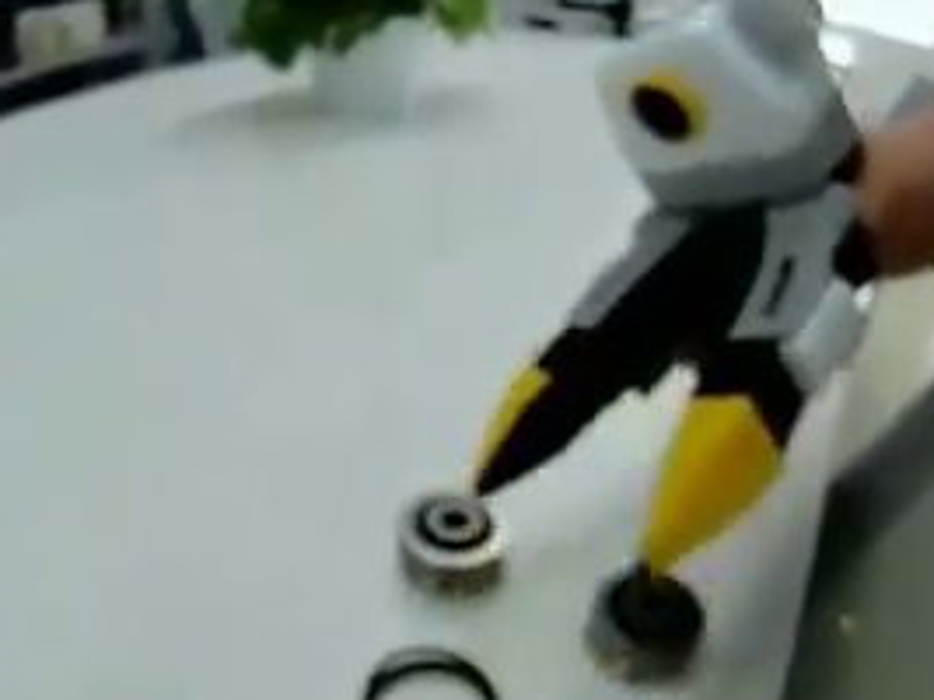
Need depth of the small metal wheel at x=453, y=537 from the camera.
27.0 cm
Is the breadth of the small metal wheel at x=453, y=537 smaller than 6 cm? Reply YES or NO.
YES
